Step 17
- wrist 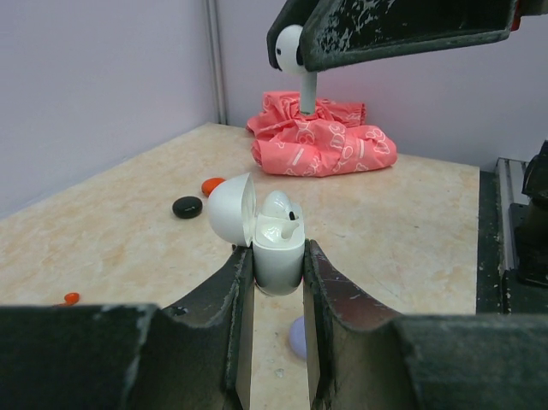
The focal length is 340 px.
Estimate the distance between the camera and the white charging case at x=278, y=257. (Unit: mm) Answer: 121
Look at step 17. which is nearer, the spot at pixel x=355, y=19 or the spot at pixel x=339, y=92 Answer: spot at pixel x=355, y=19
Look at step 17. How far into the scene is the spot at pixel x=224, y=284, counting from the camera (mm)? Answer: 93
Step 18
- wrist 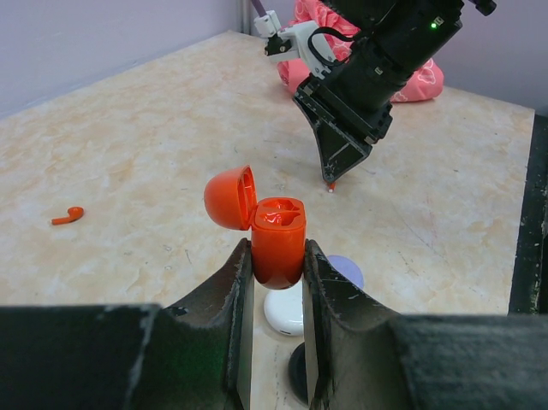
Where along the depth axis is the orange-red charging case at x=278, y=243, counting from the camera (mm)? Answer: 116
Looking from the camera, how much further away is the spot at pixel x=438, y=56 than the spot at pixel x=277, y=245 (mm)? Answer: 567
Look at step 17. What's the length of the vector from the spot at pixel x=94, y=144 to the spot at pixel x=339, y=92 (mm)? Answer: 565
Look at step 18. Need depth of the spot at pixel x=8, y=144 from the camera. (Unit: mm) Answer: 460
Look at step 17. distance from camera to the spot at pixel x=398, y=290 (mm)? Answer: 405
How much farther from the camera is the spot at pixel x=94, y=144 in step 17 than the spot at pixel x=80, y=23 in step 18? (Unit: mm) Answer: 122
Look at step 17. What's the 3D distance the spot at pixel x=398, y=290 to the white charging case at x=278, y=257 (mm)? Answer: 330
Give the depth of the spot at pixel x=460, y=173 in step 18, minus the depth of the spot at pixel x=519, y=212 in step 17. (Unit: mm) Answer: -77
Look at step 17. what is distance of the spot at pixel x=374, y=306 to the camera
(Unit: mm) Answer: 78
